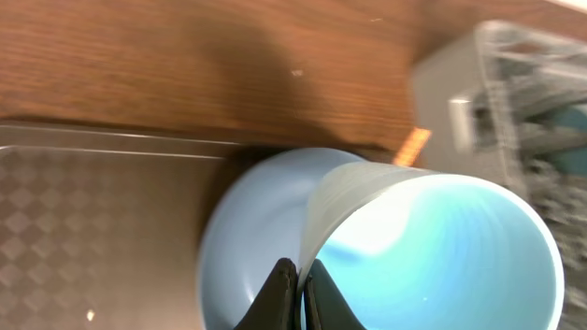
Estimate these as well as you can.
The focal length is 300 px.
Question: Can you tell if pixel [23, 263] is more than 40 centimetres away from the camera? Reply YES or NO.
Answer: NO.

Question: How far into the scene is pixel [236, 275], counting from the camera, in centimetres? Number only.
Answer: 25.1

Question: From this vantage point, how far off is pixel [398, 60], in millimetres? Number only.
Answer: 381

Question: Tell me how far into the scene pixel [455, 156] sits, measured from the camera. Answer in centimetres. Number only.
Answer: 31.7

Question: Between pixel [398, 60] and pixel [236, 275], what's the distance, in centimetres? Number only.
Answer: 31.4

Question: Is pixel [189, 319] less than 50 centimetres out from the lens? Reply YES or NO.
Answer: YES.

